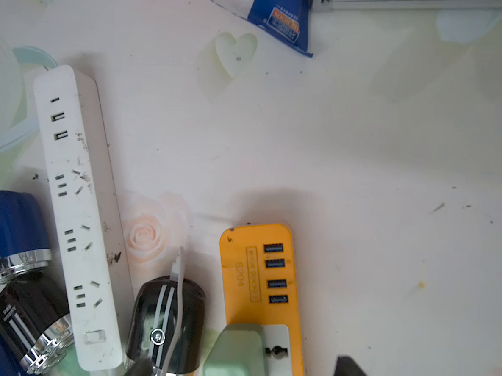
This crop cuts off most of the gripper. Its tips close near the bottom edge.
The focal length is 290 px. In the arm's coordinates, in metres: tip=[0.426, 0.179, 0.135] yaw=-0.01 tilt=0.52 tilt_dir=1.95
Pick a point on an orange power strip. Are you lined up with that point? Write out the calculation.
Orange power strip: at (253, 276)
Where the gripper would land: (276, 289)
Gap right in the picture ≈ -0.016 m
Gap up in the picture ≈ 0.008 m
Picture right, in the arm's axes = (cos(yaw), sin(yaw)) = (cos(-0.01), sin(-0.01)) = (1.000, -0.010)
Picture up, in the arm's axes = (-sin(yaw), cos(yaw)) = (0.010, 1.000)
Move = gap right * picture right + gap up * picture up = -0.016 * (1.000, -0.010) + 0.008 * (0.010, 1.000) = (-0.016, 0.008) m
Target = tip + move = (0.426, 0.179) + (-0.016, 0.008) = (0.410, 0.187) m
Length of the move = sqrt((-0.016)^2 + 0.008^2) = 0.018 m
Lined up (within 0.02 m)? 0.018 < 0.02, so yes
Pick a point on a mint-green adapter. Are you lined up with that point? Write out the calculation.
Mint-green adapter: at (236, 363)
Where the gripper would land: (276, 289)
Gap right in the picture ≈ -0.016 m
Gap up in the picture ≈ -0.024 m
Picture right, in the arm's axes = (cos(yaw), sin(yaw)) = (cos(-0.01), sin(-0.01)) = (1.000, -0.010)
Picture up, in the arm's axes = (-sin(yaw), cos(yaw)) = (0.010, 1.000)
Move = gap right * picture right + gap up * picture up = -0.016 * (1.000, -0.010) + (-0.024) * (0.010, 1.000) = (-0.016, -0.024) m
Target = tip + move = (0.426, 0.179) + (-0.016, -0.024) = (0.410, 0.155) m
Length of the move = sqrt((-0.016)^2 + (-0.024)^2) = 0.029 m
Lined up (within 0.02 m)? 0.029 >= 0.02, so no
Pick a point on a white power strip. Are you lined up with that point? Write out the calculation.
White power strip: at (77, 214)
Where the gripper would land: (276, 289)
Gap right in the picture ≈ -0.158 m
Gap up in the picture ≈ 0.045 m
Picture right, in the arm's axes = (cos(yaw), sin(yaw)) = (cos(-0.01), sin(-0.01)) = (1.000, -0.010)
Picture up, in the arm's axes = (-sin(yaw), cos(yaw)) = (0.010, 1.000)
Move = gap right * picture right + gap up * picture up = -0.158 * (1.000, -0.010) + 0.045 * (0.010, 1.000) = (-0.158, 0.047) m
Target = tip + move = (0.426, 0.179) + (-0.158, 0.047) = (0.268, 0.226) m
Length of the move = sqrt((-0.158)^2 + 0.047^2) = 0.165 m
Lined up (within 0.02 m)? 0.165 >= 0.02, so no
